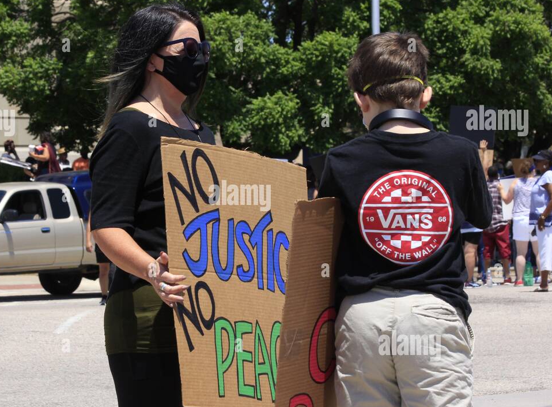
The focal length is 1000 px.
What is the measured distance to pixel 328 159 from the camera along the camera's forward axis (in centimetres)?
313

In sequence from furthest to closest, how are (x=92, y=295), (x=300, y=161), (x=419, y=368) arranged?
(x=300, y=161) > (x=92, y=295) > (x=419, y=368)

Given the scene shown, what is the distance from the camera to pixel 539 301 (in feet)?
45.8

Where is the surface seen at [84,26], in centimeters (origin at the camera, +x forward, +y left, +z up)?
(2281, 437, 404)

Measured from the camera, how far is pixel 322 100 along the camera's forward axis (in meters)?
23.2

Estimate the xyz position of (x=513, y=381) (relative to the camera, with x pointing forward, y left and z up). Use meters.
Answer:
(8.16, -1.92, -1.44)

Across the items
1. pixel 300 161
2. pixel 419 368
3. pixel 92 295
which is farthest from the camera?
pixel 300 161

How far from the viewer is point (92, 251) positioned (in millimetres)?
14744

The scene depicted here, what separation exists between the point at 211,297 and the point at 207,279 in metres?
0.06

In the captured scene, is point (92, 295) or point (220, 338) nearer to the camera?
point (220, 338)

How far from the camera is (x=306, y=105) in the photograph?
2367 centimetres

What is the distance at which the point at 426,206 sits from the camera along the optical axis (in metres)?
3.03

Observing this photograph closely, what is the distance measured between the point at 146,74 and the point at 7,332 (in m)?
8.16

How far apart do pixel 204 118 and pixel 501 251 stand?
342 inches

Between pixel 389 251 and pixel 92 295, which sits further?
pixel 92 295

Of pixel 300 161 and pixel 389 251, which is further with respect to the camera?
pixel 300 161

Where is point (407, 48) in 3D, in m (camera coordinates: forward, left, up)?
(3.20, -0.42, 0.49)

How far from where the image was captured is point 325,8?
24.5m

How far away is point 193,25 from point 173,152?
54cm

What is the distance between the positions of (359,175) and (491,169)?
13512 millimetres

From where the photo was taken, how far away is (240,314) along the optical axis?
3.21 meters

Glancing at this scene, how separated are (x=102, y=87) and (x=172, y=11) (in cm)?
37

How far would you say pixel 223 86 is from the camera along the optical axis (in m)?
22.8
